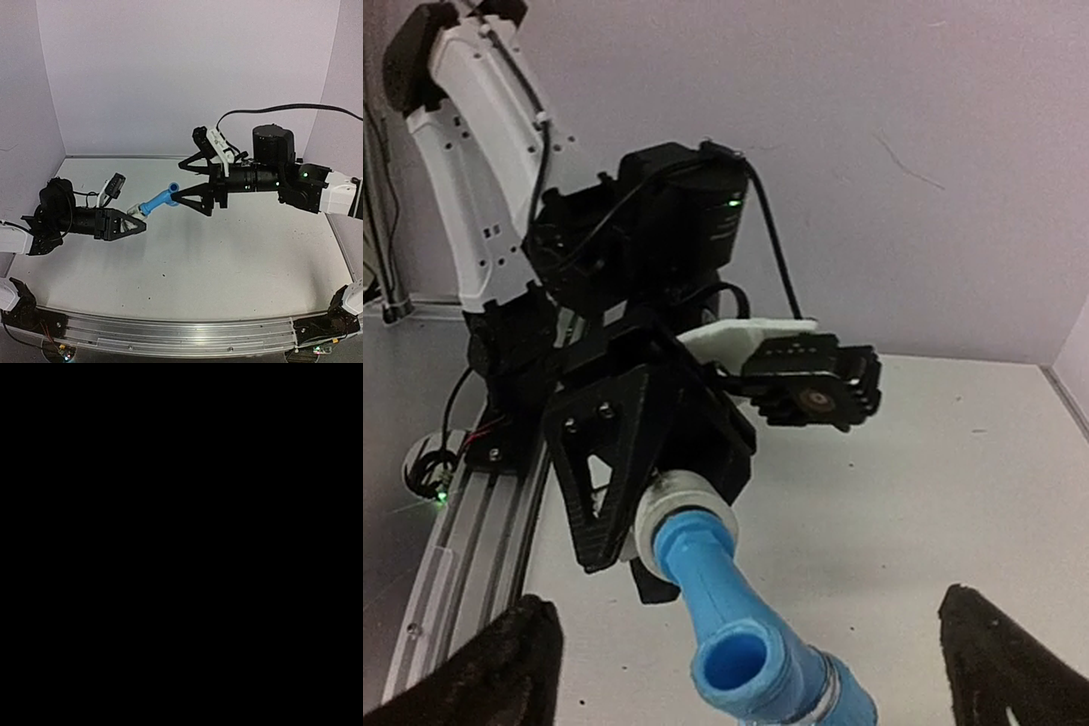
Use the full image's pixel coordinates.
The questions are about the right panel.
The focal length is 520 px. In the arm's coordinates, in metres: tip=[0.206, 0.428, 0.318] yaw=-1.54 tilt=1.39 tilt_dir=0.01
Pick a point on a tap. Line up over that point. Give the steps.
Tap: at (728, 606)
Going straight down, the gripper lands at: (747, 652)
Gap right in the picture ≈ -0.004 m
Gap up in the picture ≈ 0.015 m
Picture right, in the arm's axes = (cos(yaw), sin(yaw)) = (cos(-1.54), sin(-1.54)) = (0.031, -1.000)
Picture up, in the arm's axes = (-sin(yaw), cos(yaw)) = (1.000, 0.031)
Move = gap right * picture right + gap up * picture up = -0.004 * (0.031, -1.000) + 0.015 * (1.000, 0.031) = (0.015, 0.004) m
Target = tip + move = (0.206, 0.428) + (0.015, 0.004) = (0.221, 0.432) m
Distance to move = sqrt(0.015^2 + 0.004^2) = 0.016 m
Lined up before the move (within 0.02 m)? 0.016 < 0.02, so yes
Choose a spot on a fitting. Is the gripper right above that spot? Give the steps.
Fitting: at (670, 507)
Going straight down, the gripper lands at: (747, 652)
Gap right in the picture ≈ -0.022 m
Gap up in the picture ≈ 0.066 m
Picture right, in the arm's axes = (cos(yaw), sin(yaw)) = (cos(-1.54), sin(-1.54)) = (0.031, -1.000)
Picture up, in the arm's axes = (-sin(yaw), cos(yaw)) = (1.000, 0.031)
Move = gap right * picture right + gap up * picture up = -0.022 * (0.031, -1.000) + 0.066 * (1.000, 0.031) = (0.065, 0.024) m
Target = tip + move = (0.206, 0.428) + (0.065, 0.024) = (0.271, 0.452) m
Distance to move = sqrt(0.065^2 + 0.024^2) = 0.069 m
Lined up (within 0.02 m)? 0.069 >= 0.02, so no
